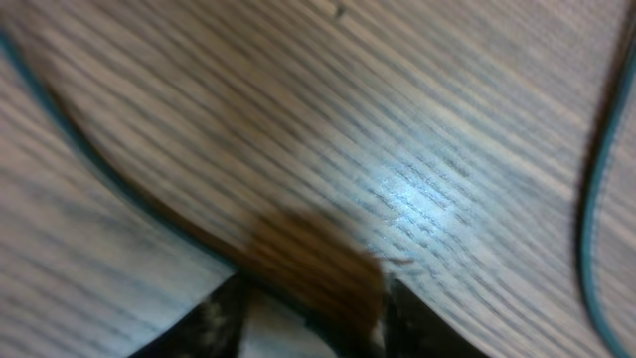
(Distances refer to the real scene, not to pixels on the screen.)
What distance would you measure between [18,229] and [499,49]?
0.158 metres

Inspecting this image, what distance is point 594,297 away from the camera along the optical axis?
0.358ft

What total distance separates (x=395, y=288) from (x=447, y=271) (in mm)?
27

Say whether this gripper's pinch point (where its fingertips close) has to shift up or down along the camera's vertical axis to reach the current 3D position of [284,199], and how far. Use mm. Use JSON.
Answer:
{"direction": "up", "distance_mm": 28}

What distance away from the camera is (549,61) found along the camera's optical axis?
10.3 cm

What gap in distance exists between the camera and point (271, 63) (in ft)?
0.318

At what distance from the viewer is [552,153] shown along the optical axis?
0.344ft

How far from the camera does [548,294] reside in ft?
0.357

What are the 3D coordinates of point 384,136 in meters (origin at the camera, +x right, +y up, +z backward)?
(0.020, 0.013, -0.101)

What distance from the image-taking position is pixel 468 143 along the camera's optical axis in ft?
0.337

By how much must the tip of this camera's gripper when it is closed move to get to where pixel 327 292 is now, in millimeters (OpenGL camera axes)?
(4, -2, -8)

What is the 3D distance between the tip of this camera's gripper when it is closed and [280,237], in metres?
0.020

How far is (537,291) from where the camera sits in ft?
0.356

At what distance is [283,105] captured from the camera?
9.8 cm

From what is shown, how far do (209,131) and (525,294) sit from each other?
4.59 inches

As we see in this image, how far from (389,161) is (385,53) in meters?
0.033

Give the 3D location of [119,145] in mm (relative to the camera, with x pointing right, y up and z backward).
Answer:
(-60, 10, -96)

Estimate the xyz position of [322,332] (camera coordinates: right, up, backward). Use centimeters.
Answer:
(0.1, -4.9, -10.4)

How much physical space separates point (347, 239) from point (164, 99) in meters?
0.070

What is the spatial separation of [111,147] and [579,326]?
0.539ft

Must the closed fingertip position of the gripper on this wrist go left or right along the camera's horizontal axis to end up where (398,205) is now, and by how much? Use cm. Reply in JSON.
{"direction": "right", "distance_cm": 2.6}

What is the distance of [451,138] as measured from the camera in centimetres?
10.2
